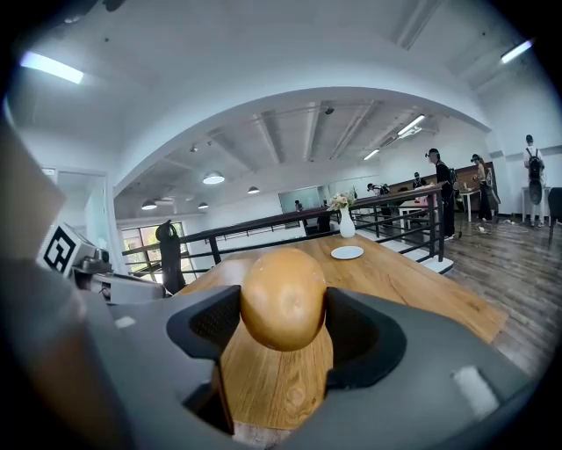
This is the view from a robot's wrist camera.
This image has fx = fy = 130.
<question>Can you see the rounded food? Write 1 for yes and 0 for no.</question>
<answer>1</answer>
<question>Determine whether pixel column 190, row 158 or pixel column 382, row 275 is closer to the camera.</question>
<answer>Pixel column 382, row 275.</answer>
